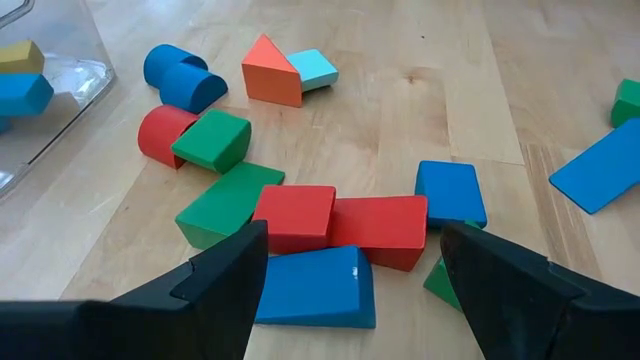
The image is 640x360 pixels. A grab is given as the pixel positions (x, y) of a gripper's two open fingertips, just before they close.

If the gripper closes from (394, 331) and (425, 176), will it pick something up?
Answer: No

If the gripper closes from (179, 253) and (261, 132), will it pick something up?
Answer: Yes

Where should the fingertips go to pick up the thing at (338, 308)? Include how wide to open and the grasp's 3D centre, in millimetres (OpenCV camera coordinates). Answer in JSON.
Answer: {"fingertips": [[217, 284], [314, 182]], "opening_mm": 74, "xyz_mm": [-26, 23, 166]}

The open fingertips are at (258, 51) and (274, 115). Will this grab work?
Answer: Yes

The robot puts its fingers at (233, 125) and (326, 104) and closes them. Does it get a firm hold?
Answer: No

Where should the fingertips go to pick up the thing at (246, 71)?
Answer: [[225, 96], [304, 73]]

